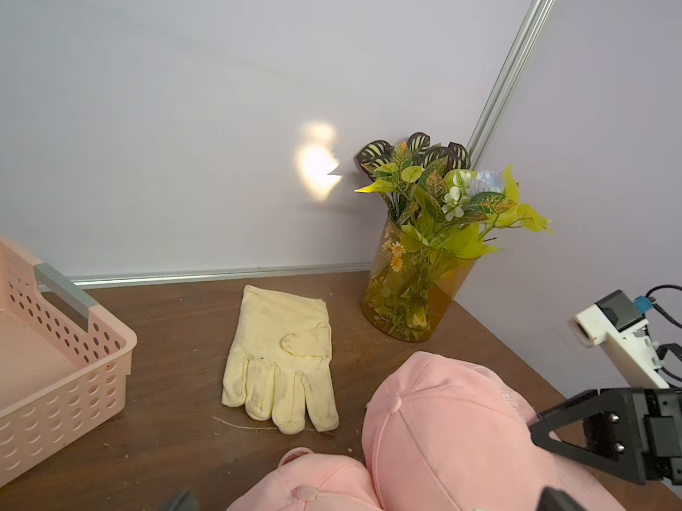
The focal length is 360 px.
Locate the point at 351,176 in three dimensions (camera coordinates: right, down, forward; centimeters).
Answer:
(2.0, -12.6, 65.1)

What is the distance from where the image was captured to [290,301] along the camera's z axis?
560mm

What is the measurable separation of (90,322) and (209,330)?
0.148 metres

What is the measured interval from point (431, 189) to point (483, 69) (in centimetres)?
31.5

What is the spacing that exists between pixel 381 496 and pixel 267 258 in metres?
0.447

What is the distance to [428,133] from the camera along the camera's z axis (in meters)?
0.699

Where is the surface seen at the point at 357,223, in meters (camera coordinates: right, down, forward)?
(0.036, -0.054, 0.717)

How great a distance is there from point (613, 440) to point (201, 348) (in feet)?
1.426

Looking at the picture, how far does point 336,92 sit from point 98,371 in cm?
45.3

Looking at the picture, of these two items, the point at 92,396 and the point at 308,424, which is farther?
the point at 308,424

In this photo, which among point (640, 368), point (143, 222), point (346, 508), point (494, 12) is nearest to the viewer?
point (346, 508)

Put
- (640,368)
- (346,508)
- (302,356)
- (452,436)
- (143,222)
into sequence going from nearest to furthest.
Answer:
(346,508) → (452,436) → (640,368) → (302,356) → (143,222)

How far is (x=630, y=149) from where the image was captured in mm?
562

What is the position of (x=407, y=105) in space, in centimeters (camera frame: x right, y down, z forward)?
(11.8, -23.8, 64.0)

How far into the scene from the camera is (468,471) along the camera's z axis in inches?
9.62

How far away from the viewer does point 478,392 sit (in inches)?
11.06

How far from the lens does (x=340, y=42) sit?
52.8cm

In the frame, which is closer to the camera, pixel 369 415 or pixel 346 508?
pixel 346 508

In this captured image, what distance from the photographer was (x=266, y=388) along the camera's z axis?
1.333 ft

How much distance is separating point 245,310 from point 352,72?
0.363 m

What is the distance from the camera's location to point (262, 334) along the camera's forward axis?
48.3 centimetres

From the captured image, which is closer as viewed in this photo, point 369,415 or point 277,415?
point 369,415

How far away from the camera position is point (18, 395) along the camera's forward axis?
0.332 metres
